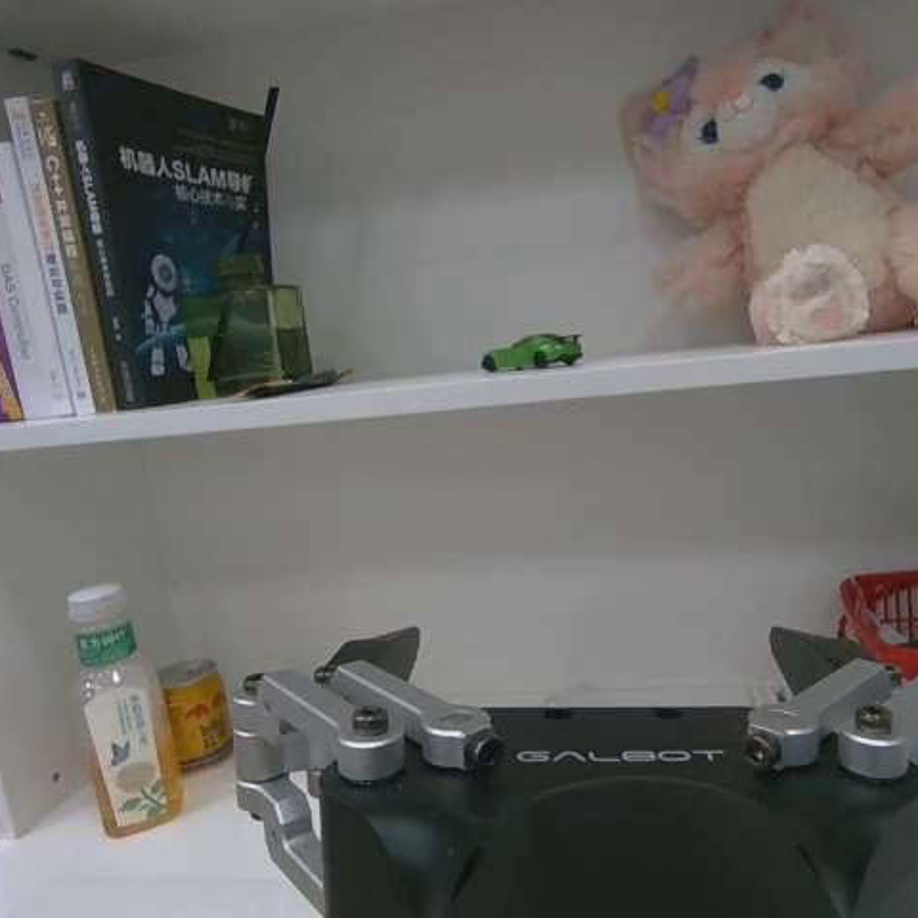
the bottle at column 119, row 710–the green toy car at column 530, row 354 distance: 43.5 centimetres
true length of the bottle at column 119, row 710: 20.4 centimetres
